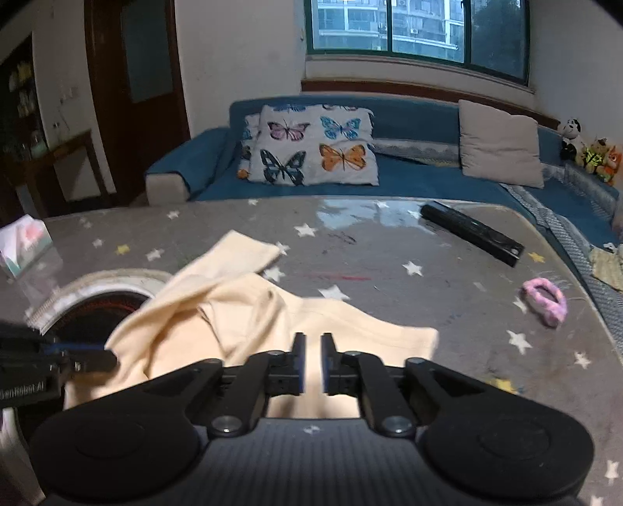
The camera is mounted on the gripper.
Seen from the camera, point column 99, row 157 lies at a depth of 188.9cm.
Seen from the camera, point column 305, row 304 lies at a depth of 26.5cm.
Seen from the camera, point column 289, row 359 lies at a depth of 10.3cm.
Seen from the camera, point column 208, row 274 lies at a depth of 30.7cm.
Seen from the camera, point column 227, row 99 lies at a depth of 164.5cm.
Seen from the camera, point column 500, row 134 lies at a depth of 133.3cm.
